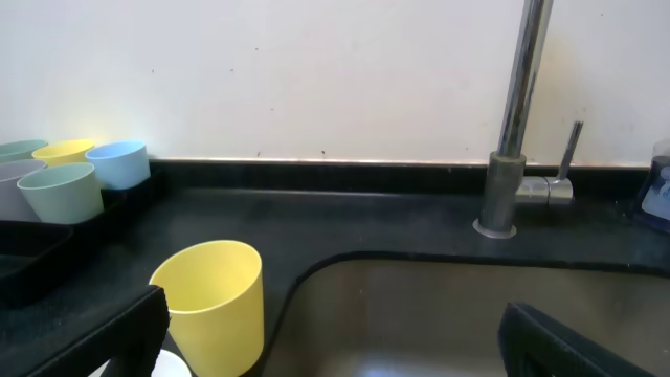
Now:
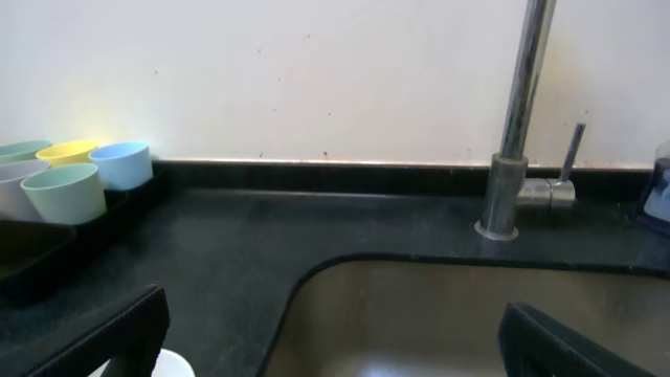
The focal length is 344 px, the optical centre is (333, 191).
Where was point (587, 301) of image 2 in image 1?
[585, 298]
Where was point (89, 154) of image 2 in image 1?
[86, 153]
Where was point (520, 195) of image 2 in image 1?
[518, 193]
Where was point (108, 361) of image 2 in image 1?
on the gripper
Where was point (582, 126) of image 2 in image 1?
[580, 124]
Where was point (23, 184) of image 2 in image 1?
[19, 184]
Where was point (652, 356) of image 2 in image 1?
[650, 353]
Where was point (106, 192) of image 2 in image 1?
[103, 191]
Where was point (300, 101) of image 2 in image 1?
[298, 99]
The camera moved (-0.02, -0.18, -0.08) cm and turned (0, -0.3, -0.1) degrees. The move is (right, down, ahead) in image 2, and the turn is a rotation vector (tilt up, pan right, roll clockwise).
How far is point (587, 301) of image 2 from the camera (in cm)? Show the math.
Same point in image 1: (585, 298)
Lens distortion: small
Without the rotation = (585, 298) rotated by (0, 0.3, 0.1) degrees = (588, 299)
Disparity in y = 299 - 301 = -2 px, too small to triangulate
Depth: about 36.0 cm
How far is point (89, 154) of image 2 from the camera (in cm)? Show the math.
Same point in image 1: (86, 153)
Lens distortion: small
Without the rotation = (86, 153) rotated by (0, 0.3, 0.1) degrees = (89, 153)
Disparity in y = 153 - 154 = -1 px, too small to triangulate
Depth: about 49.0 cm
